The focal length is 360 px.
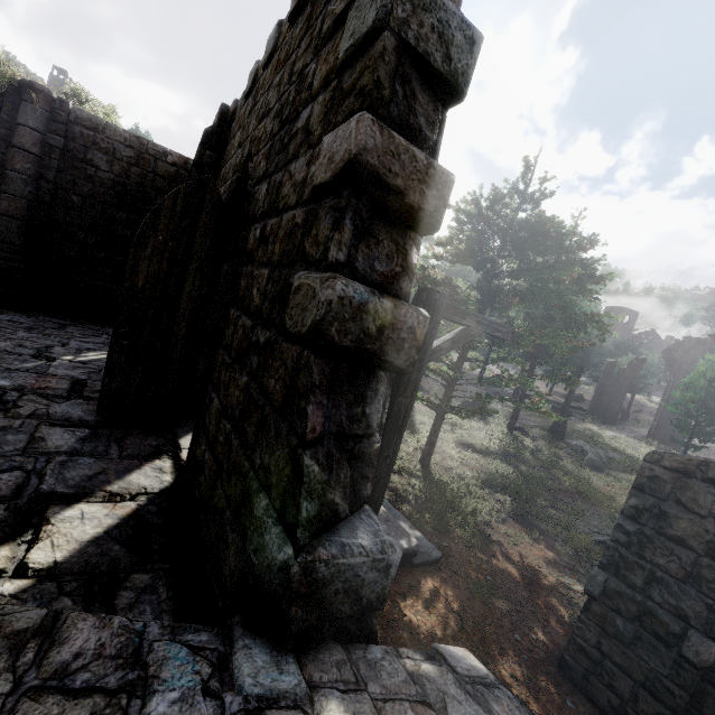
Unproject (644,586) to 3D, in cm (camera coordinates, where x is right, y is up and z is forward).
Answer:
(397, -316, 495)

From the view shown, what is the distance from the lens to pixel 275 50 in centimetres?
484

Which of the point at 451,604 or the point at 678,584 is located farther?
the point at 451,604

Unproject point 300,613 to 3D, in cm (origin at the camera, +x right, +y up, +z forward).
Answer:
(-28, -127, 177)

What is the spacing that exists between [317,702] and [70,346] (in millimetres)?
9171

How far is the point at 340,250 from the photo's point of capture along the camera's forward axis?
2.05m

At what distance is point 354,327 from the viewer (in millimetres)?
2078

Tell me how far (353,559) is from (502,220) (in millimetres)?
10956

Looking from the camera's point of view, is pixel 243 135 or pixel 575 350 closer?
pixel 243 135

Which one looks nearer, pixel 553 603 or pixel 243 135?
pixel 243 135

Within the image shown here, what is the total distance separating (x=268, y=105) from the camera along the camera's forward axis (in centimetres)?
452

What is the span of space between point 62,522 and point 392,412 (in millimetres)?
3357

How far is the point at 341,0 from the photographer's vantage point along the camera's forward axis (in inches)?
107

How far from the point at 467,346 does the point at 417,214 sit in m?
9.87

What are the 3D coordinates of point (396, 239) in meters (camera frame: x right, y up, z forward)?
(0.26, 0.78, 2.37)

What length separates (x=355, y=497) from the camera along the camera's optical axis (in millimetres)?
2358

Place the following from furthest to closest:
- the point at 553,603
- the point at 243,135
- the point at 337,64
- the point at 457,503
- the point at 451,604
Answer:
the point at 457,503
the point at 553,603
the point at 451,604
the point at 243,135
the point at 337,64

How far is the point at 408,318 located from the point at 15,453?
458 centimetres

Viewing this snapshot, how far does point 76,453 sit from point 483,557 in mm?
7778

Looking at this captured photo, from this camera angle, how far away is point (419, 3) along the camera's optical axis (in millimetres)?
2138

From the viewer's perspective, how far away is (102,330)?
10.6 metres

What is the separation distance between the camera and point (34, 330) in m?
8.51

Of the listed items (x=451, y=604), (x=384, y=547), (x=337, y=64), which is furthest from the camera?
(x=451, y=604)
